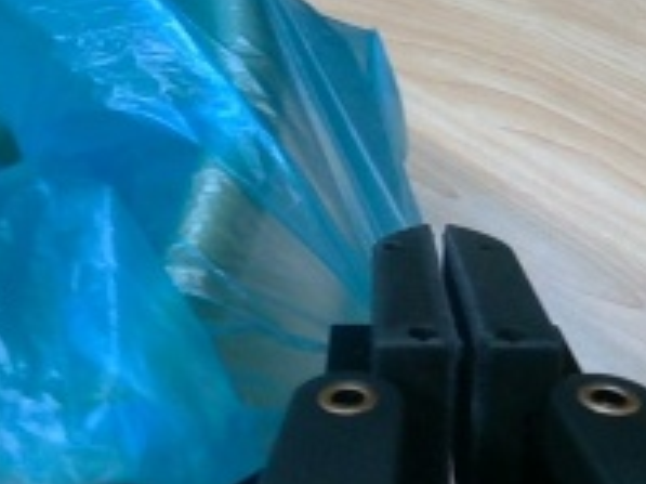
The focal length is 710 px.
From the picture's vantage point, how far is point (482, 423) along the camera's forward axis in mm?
76

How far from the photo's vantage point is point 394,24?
0.413m

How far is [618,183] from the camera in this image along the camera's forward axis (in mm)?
314

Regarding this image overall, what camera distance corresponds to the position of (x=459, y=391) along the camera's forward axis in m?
0.082

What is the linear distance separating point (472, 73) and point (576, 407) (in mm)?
329

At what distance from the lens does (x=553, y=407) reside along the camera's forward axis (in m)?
0.069

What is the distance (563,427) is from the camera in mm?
66

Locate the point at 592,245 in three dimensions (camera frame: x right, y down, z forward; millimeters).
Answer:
(117, 1, 300)

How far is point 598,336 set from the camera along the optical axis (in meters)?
0.276

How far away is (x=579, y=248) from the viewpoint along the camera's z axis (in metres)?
0.300

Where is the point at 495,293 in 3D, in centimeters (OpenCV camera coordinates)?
(2.1, 0.6, 8.6)

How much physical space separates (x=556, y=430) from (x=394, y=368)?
1.8cm

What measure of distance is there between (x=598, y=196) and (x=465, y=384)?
0.259 meters

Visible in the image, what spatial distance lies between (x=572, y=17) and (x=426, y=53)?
8.1 cm

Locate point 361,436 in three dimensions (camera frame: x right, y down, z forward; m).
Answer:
(0.004, 0.018, 0.066)

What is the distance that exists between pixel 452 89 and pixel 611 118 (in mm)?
83

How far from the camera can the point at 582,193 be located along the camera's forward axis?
316 mm
